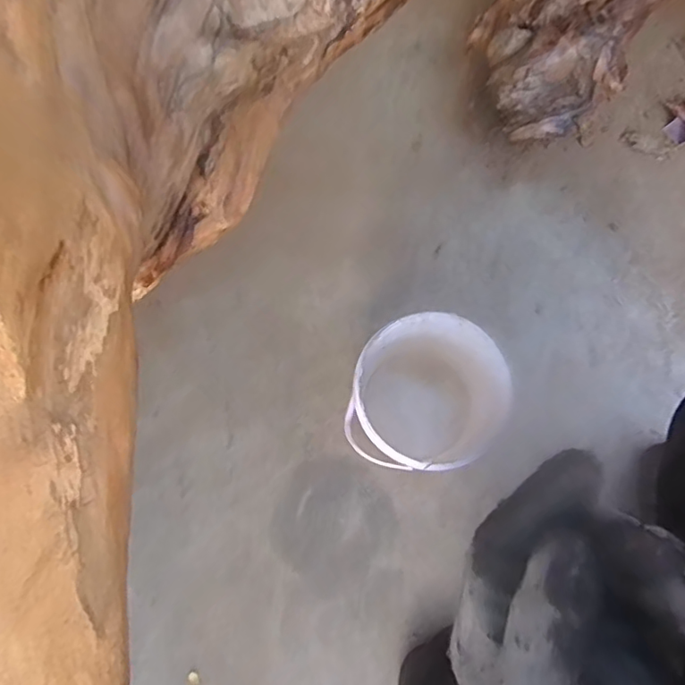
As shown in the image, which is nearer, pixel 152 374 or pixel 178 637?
pixel 178 637

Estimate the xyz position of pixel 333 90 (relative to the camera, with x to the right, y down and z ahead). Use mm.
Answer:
(-13, -356, 789)

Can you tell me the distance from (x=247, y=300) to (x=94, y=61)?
18.71 inches

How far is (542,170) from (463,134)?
12.4cm

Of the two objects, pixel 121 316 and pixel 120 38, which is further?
pixel 120 38

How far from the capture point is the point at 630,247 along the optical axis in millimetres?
776

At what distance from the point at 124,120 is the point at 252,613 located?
1.827 ft

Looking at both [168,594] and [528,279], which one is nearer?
[168,594]

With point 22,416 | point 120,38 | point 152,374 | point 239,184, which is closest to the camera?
point 22,416

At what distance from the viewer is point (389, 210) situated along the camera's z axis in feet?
2.464

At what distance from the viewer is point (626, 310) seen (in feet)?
2.484

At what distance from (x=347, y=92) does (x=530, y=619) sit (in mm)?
744

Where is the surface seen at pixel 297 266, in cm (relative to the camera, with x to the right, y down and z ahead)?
(-6.0, -10.1, 73.8)

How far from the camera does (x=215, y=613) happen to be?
642 mm

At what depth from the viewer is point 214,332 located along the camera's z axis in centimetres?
71.9

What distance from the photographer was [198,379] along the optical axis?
71.2 cm

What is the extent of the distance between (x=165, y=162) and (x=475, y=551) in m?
0.269

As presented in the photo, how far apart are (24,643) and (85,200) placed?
0.447ft

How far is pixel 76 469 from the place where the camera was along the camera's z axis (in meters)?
0.135

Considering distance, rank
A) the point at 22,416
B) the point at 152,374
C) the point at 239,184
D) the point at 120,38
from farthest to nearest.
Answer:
the point at 152,374
the point at 239,184
the point at 120,38
the point at 22,416

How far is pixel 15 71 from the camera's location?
163mm

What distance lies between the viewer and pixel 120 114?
279 millimetres

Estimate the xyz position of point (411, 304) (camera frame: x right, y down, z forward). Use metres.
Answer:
(0.091, -0.050, 0.729)
